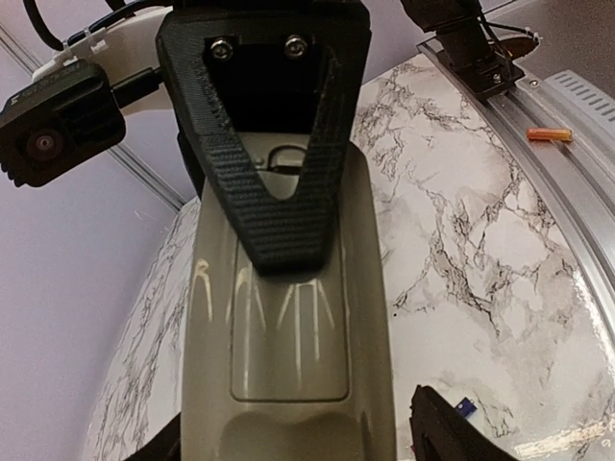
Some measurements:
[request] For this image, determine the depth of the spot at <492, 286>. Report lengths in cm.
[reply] The spot at <492, 286> sits about 19.2 cm away.
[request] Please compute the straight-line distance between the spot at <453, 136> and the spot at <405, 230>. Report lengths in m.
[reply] Just about 0.127 m.
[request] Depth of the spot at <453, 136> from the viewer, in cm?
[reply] 31.2 cm from the camera.
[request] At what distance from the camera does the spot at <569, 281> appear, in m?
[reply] It's about 0.156 m away.
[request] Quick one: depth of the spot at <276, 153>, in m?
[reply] Maybe 0.085 m.
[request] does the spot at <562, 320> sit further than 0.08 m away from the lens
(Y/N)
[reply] Y.
